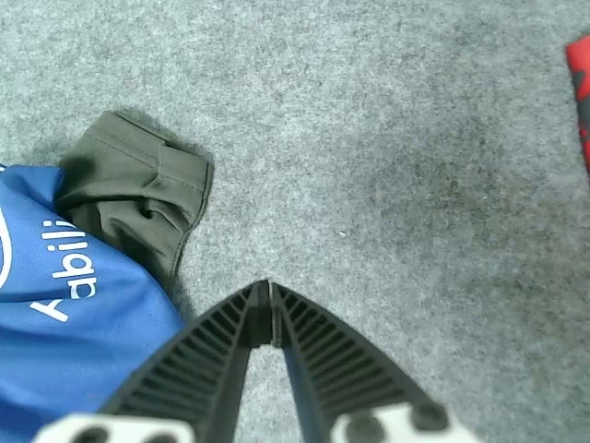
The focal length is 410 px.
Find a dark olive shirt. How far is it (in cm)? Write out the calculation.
Location: (139, 197)
Edge pixels: (66, 155), (194, 227)
Apparent span = sqrt((194 - 66)**2 + (227 - 155)**2) = 147 px
Real span ~ 8.5 cm
Depth = focal length * real span / apparent span = 410 * 8.5 / 147 = 23.7 cm
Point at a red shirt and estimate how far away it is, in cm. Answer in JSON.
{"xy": [580, 83], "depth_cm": 20.4}
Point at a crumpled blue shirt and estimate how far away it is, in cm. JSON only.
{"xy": [75, 315], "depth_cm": 20.1}
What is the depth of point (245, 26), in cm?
23.7
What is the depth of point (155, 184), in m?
0.223
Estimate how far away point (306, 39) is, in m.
0.232
